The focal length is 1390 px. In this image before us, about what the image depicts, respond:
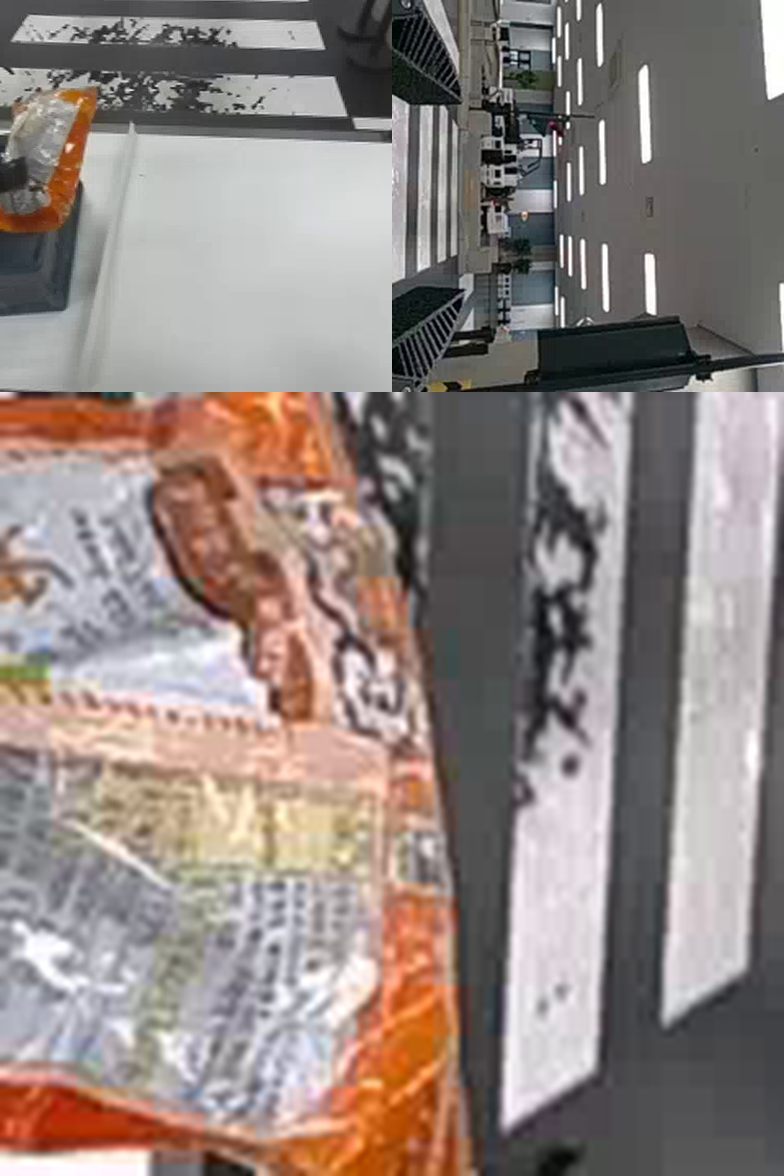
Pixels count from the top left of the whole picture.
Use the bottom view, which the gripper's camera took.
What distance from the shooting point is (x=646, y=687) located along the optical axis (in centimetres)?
299.3

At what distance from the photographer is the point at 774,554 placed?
3.53 m

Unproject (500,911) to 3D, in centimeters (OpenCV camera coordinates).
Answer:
(19.2, 23.2, 257.8)

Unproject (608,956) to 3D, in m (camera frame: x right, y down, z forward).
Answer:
(0.451, 0.363, 2.998)

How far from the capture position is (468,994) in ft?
8.23

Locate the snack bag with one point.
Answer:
(137, 885)

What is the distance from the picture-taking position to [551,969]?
2774mm

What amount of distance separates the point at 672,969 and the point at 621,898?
1.210 ft

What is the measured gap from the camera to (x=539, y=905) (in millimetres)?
2689

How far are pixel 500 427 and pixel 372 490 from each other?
0.40m

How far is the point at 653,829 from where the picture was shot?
10.192ft

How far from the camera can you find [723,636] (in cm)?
332.6

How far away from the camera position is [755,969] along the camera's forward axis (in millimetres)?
3783
